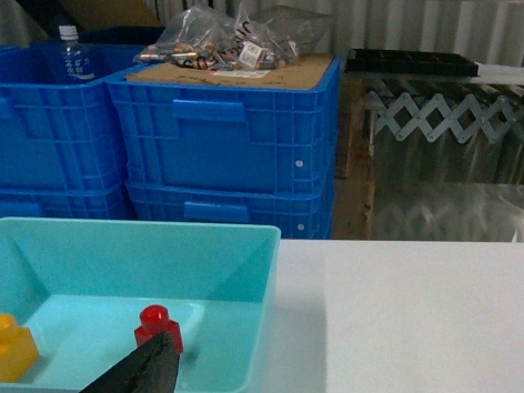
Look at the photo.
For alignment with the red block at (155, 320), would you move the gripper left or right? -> Confirmed: left.
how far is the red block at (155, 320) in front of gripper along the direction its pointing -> Estimated 24.3 centimeters.
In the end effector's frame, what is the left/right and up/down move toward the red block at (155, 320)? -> Go 15.7 centimeters left and 18.5 centimeters down.
